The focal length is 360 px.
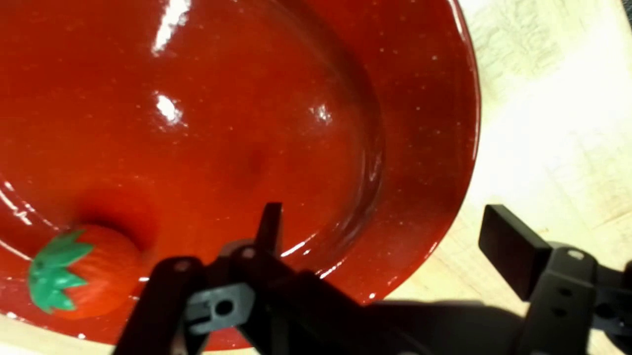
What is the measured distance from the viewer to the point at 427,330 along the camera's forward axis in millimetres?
85

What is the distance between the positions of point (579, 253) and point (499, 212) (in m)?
0.033

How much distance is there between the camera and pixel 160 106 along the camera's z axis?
0.151 meters

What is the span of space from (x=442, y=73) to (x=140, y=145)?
13.1 cm

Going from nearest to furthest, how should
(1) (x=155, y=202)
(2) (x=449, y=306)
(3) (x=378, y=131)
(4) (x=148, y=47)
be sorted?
(2) (x=449, y=306)
(4) (x=148, y=47)
(3) (x=378, y=131)
(1) (x=155, y=202)

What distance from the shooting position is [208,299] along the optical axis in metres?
0.107

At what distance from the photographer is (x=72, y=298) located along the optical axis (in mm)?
167

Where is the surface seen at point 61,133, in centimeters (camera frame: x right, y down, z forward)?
(-10.9, -1.9, 15.5)

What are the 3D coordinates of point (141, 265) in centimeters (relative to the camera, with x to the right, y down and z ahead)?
(-9.2, 4.6, 19.2)

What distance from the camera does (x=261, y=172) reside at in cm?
17.3

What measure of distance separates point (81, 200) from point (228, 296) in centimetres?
11.3

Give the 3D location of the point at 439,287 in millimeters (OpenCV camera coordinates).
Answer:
(84, 75, 247)

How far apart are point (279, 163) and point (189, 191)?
47 millimetres

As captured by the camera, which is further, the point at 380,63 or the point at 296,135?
the point at 296,135

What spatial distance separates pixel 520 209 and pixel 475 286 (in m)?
0.072

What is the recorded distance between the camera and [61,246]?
168 mm

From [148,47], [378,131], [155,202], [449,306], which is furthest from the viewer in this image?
[155,202]

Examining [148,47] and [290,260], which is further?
[290,260]

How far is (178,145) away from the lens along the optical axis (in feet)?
0.532

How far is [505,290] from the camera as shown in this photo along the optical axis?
252 millimetres

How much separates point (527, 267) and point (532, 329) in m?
0.059

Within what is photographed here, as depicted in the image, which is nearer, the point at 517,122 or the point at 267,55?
the point at 267,55

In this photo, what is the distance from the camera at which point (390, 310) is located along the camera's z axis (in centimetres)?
9.1
